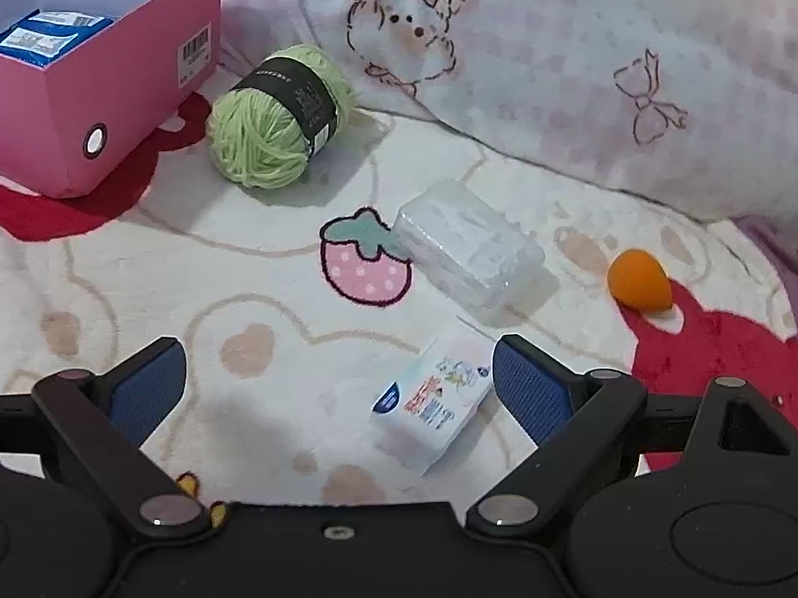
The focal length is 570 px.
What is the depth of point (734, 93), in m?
0.38
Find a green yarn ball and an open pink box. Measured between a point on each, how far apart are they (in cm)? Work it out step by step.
Green yarn ball: pixel (276, 117), depth ≈ 36.5 cm
Open pink box: pixel (126, 84), depth ≈ 36.3 cm
Gap in the image plane ≈ 10.7 cm
Depth gap = 36.5 − 36.3 = 0.2 cm
Distance = √(gap in the image plane² + depth gap²) = √(10.7² + 0.2²) = 10.7 cm
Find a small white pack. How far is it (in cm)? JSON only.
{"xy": [433, 398], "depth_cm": 27.7}
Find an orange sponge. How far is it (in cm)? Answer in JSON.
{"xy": [639, 279], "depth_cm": 34.6}
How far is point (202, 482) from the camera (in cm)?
23.9
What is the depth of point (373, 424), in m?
0.28
